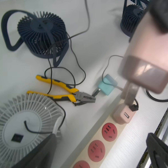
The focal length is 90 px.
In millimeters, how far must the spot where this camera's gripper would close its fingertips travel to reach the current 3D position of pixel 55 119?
123

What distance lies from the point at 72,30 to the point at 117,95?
0.961 feet

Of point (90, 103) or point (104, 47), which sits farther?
point (104, 47)

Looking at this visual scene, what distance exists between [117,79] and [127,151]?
0.614 ft

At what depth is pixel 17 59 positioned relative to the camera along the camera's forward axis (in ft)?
1.068

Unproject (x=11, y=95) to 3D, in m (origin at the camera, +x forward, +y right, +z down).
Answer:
(0.279, -0.180, 0.028)

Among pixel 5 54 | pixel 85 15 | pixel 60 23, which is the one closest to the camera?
pixel 60 23

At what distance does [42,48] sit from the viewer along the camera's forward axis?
295 mm

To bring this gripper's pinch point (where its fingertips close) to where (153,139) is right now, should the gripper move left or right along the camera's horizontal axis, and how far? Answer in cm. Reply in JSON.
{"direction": "right", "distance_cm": 4.3}

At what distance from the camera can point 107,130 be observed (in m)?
0.213

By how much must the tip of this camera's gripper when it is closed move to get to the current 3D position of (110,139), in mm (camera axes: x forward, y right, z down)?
(111, 43, 68)

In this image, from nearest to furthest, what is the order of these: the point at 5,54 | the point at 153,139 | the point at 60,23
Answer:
the point at 153,139
the point at 60,23
the point at 5,54

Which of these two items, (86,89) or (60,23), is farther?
(60,23)

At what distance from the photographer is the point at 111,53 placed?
342mm

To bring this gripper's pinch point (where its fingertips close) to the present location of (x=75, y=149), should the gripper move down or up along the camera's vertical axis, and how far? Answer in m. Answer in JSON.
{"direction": "down", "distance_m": 0.093}

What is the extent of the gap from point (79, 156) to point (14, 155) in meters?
0.108

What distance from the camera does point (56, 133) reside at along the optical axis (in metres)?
0.183

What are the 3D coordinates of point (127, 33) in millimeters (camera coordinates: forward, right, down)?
(379, 190, -207)

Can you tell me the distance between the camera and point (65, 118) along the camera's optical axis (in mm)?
254

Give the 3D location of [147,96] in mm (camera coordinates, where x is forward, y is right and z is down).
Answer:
(275, 209, 38)

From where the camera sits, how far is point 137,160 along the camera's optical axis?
0.210 metres

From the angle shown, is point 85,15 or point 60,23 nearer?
point 60,23

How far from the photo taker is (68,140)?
235 mm

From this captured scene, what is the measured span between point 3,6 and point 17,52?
0.235 meters

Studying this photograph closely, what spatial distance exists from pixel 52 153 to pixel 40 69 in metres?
0.258

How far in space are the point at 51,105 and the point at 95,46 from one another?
0.253 m

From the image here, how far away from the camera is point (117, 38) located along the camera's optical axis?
14.87 inches
